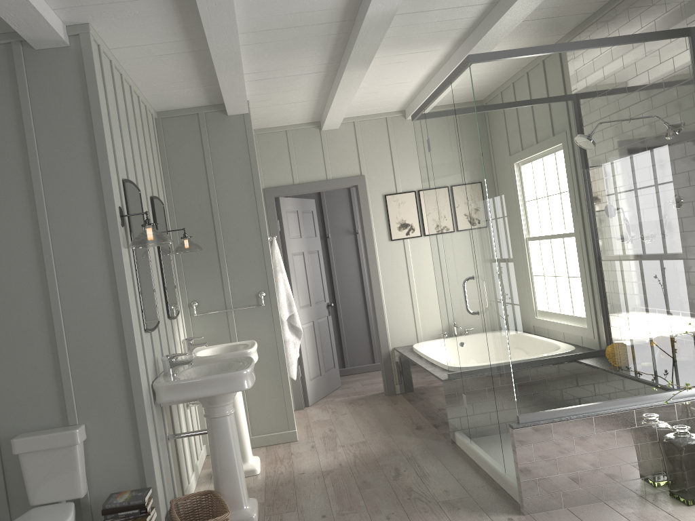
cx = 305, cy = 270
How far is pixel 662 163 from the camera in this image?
3124mm

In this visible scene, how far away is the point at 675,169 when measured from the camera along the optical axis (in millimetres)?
3128

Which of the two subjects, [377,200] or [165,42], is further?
[377,200]

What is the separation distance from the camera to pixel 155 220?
4.07m

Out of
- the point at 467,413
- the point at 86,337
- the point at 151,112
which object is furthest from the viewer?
the point at 151,112

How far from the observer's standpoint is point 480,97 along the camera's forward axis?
3064 millimetres

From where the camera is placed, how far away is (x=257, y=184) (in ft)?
15.9

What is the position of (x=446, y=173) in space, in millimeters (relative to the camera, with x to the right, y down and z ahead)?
(866, -594, 3687)

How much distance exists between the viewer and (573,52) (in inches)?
122

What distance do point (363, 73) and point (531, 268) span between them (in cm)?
193

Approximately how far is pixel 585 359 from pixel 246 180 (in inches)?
112

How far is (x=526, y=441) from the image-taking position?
3045 mm

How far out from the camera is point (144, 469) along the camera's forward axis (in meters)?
3.05

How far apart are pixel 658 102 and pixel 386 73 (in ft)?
6.69

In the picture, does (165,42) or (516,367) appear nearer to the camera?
(516,367)

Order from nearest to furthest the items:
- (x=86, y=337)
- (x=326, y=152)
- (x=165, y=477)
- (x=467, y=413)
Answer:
(x=86, y=337) → (x=165, y=477) → (x=467, y=413) → (x=326, y=152)

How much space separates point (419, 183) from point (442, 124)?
235 cm

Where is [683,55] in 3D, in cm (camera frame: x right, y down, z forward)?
(197, -112, 313)

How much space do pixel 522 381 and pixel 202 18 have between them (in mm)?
2431

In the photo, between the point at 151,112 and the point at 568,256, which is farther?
the point at 151,112

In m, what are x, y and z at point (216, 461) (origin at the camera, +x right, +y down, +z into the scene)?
(-0.51, 1.10, 3.44)

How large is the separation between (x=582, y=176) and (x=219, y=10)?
201cm

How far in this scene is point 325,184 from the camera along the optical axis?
589 cm
